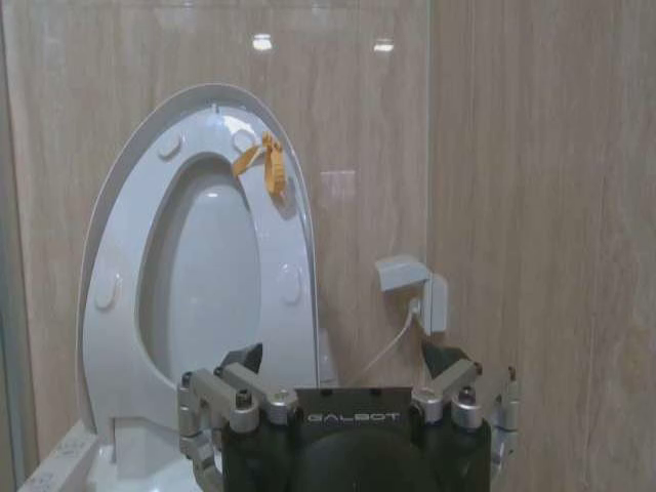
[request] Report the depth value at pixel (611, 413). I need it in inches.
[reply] 13.2 inches
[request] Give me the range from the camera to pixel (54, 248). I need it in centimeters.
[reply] 86.6 centimeters
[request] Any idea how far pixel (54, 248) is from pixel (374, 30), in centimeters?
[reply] 94.2 centimeters
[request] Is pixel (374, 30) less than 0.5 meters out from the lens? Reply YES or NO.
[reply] NO
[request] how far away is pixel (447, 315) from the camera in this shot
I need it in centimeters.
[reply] 75.9 centimeters
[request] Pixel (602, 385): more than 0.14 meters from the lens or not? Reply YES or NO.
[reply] YES
